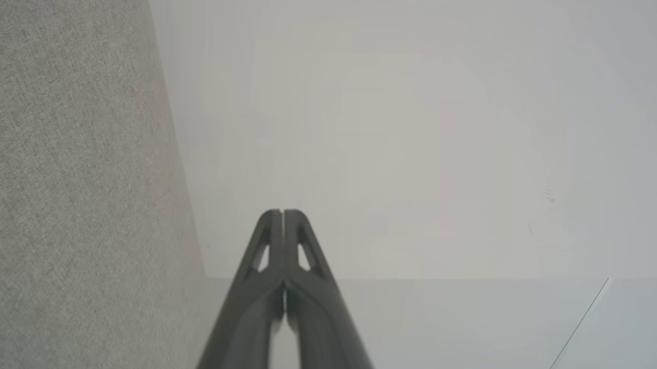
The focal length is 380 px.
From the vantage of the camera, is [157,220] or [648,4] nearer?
[157,220]

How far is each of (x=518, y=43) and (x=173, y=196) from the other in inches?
18.78

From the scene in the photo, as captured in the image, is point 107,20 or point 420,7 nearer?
point 107,20

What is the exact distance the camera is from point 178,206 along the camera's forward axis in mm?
418

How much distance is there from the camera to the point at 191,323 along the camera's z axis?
1.549ft

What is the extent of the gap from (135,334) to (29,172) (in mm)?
179

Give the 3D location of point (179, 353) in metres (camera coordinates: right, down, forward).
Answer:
(-0.164, 0.186, 0.414)

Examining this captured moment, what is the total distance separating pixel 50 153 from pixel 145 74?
0.153m

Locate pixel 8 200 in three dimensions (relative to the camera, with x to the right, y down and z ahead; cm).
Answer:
(-14.5, 0.8, 15.6)

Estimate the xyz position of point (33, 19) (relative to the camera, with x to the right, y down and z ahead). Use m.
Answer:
(-0.148, -0.082, 0.167)

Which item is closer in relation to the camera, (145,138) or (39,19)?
(39,19)

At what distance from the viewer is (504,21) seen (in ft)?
1.628

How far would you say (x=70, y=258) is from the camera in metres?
0.204

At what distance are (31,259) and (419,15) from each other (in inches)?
18.88

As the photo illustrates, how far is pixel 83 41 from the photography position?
21.2 centimetres

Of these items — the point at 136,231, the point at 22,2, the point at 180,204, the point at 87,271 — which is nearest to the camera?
the point at 22,2

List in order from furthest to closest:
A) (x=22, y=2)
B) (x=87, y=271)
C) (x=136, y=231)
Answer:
(x=136, y=231), (x=87, y=271), (x=22, y=2)

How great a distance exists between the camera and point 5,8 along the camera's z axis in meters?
0.149

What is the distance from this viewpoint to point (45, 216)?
0.594 ft

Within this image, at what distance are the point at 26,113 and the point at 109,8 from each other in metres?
0.123

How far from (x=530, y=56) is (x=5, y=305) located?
0.598 m

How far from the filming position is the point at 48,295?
186 millimetres

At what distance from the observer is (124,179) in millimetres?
269
